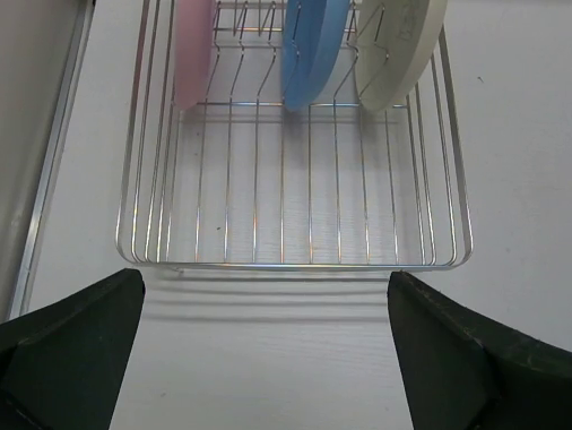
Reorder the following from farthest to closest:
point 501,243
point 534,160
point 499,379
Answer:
point 534,160 → point 501,243 → point 499,379

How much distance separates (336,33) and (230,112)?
196 millimetres

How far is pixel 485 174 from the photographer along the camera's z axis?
0.523 meters

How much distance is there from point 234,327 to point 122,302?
34.1cm

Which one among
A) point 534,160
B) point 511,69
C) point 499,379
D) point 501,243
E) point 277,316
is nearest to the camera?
point 499,379

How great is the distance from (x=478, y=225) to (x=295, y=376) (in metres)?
0.263

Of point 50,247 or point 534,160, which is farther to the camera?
point 534,160

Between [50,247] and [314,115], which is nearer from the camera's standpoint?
[50,247]

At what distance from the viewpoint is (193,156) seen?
0.523 m

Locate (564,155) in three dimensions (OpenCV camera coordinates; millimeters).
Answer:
(333, -71, 533)

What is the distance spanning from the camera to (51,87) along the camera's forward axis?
1.844ft

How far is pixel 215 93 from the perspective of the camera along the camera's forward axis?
55.0 cm

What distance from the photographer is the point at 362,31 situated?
1.728 feet

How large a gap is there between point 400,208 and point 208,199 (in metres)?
0.218

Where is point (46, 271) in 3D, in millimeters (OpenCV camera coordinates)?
(-262, 61, 477)

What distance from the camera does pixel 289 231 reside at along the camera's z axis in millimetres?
495

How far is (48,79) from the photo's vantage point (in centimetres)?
55.6

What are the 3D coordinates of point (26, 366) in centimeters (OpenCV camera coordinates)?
(-5.0, 2.9, 8.2)

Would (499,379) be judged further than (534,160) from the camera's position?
No

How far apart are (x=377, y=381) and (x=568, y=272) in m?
0.246

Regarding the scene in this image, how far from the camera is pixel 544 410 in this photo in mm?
60

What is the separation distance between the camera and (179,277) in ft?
1.563

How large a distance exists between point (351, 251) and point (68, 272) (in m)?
0.310
